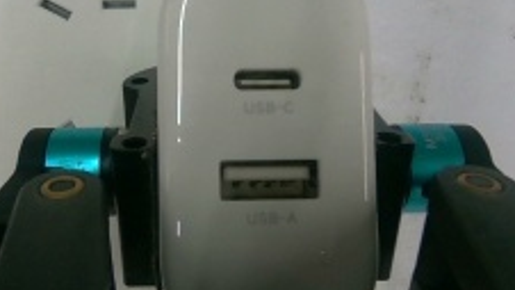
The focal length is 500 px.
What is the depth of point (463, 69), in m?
0.15
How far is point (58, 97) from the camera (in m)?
0.11
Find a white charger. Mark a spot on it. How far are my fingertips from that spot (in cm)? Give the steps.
Where the fingertips would meet: at (241, 165), depth: about 11.2 cm
White charger: at (267, 192), depth: about 7.6 cm
Forward = object depth - fingertip depth = 7.6 - 11.2 = -3.6 cm
Right of the fingertips: about 0.1 cm
Down from the fingertips: about 0.2 cm
Total distance = sqrt(forward^2 + right^2 + down^2) = sqrt((-3.6)^2 + 0.1^2 + 0.2^2) = 3.6 cm
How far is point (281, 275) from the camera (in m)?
0.08
